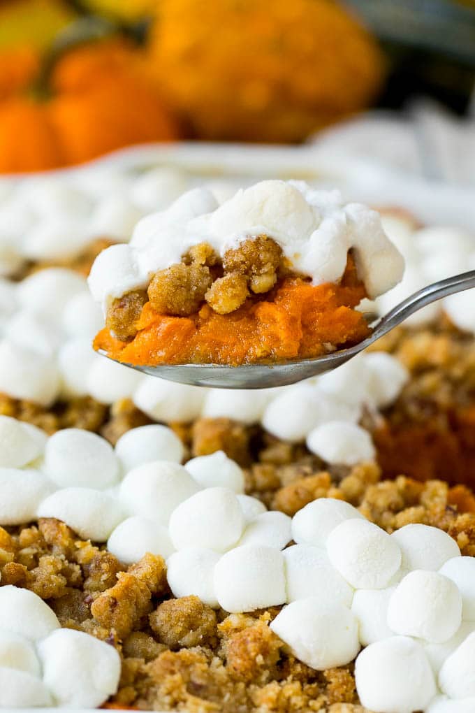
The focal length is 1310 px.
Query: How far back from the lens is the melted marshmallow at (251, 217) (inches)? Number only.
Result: 10.6
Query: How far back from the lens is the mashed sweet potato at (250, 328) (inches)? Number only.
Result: 10.6
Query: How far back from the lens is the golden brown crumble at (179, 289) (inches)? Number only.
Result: 10.4
